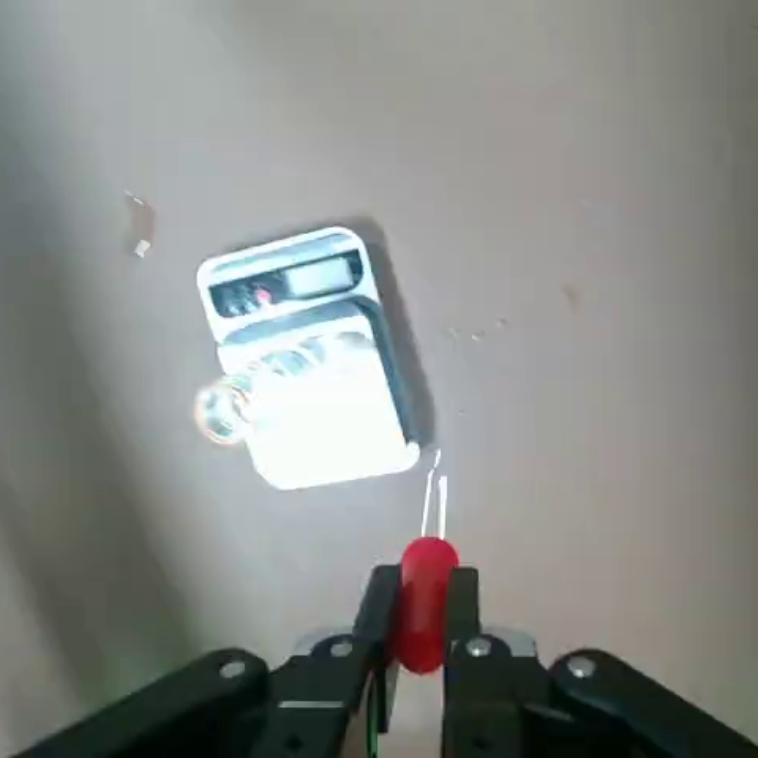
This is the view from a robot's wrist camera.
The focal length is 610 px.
the balance at (324, 427) left/right from fingers:
11 cm left.
the red-bulbed dropper at (427, 604) depth (from camera):
14 cm.
end effector to the balance at (324, 427) axial:
35 cm.
